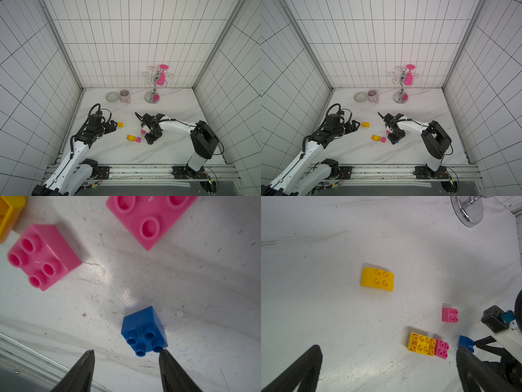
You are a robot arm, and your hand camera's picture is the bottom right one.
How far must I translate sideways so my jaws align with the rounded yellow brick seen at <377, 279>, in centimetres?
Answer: 2.0 cm left
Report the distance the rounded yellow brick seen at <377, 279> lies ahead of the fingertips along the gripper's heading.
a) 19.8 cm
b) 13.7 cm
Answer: b)
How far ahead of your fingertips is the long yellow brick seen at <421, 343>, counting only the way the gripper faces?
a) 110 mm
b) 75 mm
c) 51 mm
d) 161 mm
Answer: a)
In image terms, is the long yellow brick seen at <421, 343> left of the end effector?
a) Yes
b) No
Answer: b)
